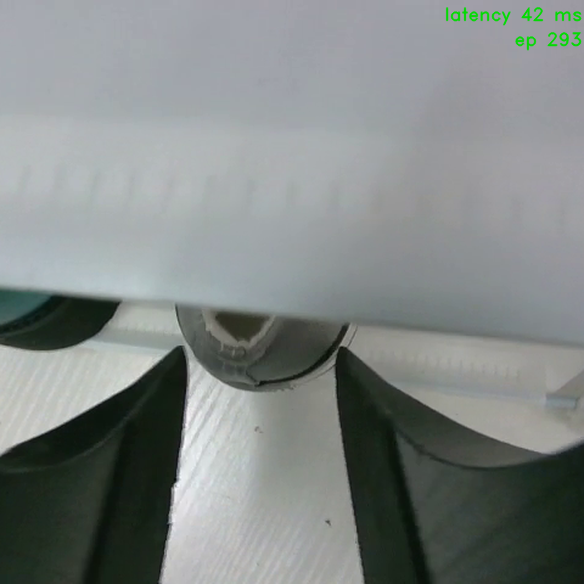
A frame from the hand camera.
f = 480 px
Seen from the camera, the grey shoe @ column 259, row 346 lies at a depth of 13 centimetres.
